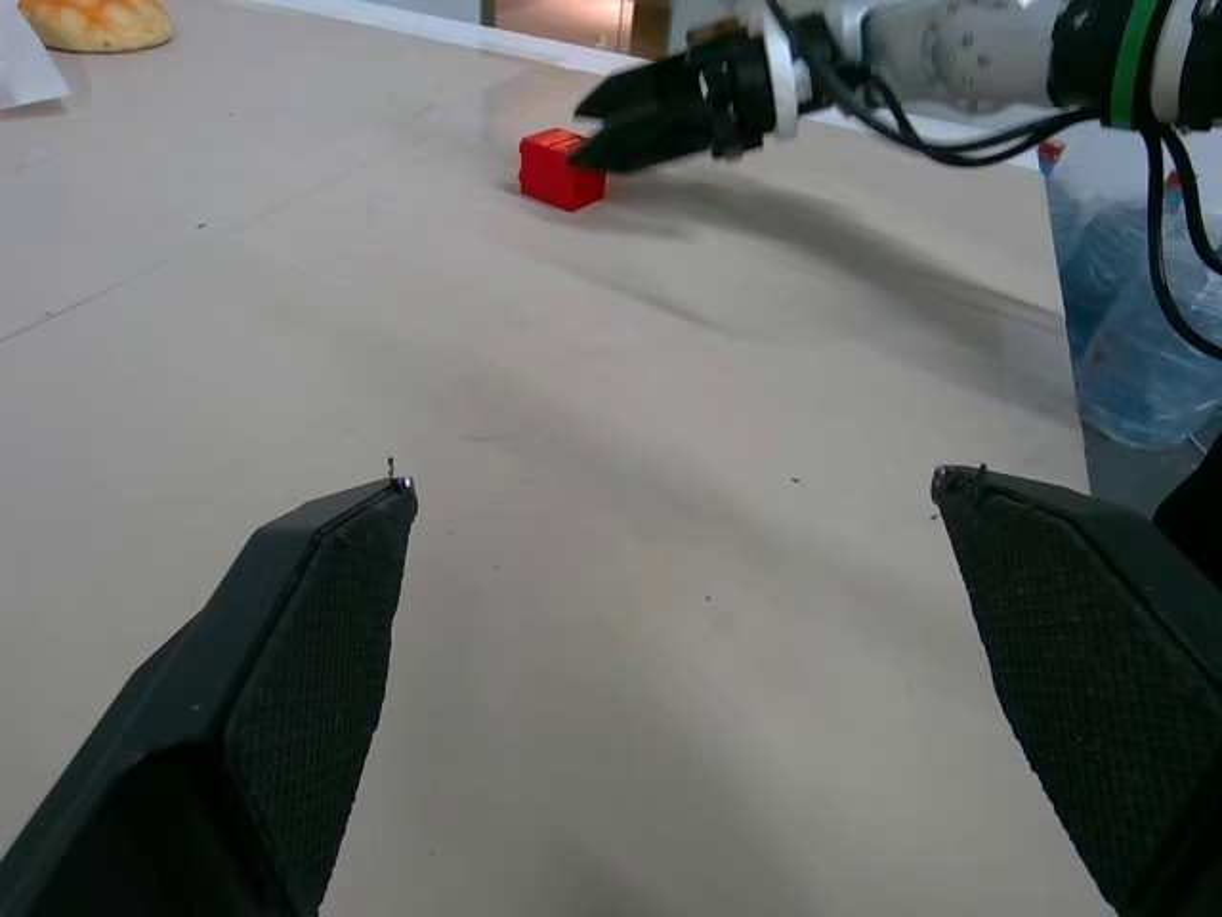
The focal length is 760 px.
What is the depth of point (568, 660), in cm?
19.4
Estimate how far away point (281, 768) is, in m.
0.06
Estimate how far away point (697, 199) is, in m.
0.45
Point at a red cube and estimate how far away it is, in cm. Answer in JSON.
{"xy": [566, 186], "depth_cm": 40.9}
